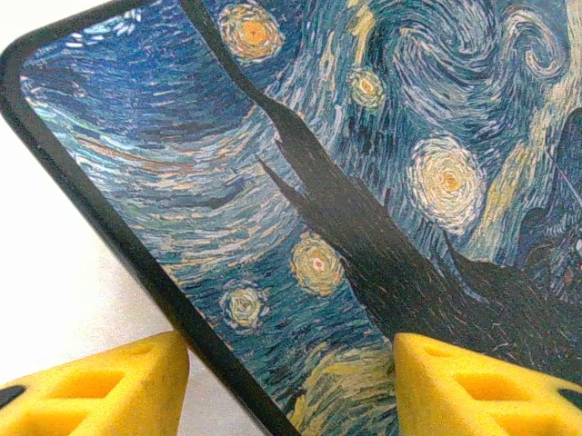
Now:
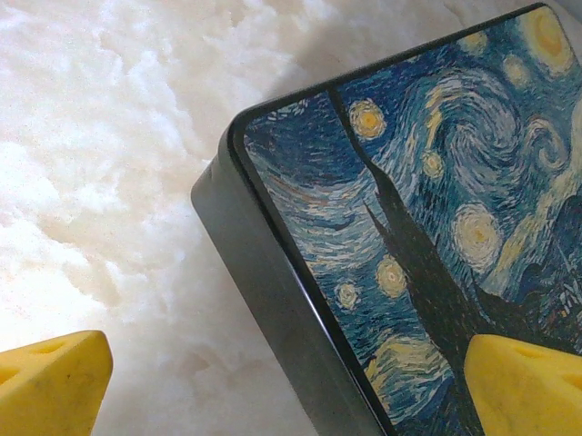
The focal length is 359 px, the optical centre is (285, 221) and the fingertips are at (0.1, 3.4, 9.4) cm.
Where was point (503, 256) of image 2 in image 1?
[490, 205]
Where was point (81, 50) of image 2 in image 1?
out of view
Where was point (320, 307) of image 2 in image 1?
[197, 334]
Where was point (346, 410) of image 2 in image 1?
out of view
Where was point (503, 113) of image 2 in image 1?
[468, 6]
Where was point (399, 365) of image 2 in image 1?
[346, 394]
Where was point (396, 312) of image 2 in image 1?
[332, 315]
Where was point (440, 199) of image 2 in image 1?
[385, 137]
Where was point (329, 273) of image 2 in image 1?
[207, 278]
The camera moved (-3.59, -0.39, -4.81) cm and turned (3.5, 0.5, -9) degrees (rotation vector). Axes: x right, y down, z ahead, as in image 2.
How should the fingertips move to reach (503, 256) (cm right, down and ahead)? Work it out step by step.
Same point in image 1: (490, 205)
Lens distortion: small, but the shift is too small to rely on once the turn is undone
Estimated depth: about 16.7 cm
Right of the camera: about 10.3 cm
Down from the camera: about 1.7 cm
From the fingertips = (right, down, depth) - fingertips = (10.3, 1.7, 16.7) - (0.1, 3.4, 9.4) = (10.2, -1.7, 7.3) cm
Between the fingers? no
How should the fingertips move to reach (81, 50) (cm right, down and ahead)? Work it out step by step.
Same point in image 1: out of view, so can't triangulate
Estimated depth: about 18.4 cm
Right of the camera: about -10.6 cm
Down from the camera: about -8.9 cm
From the fingertips = (right, down, depth) - fingertips = (-10.6, -8.9, 18.4) - (0.1, 3.4, 9.4) = (-10.7, -12.3, 9.0) cm
Between the fingers? no
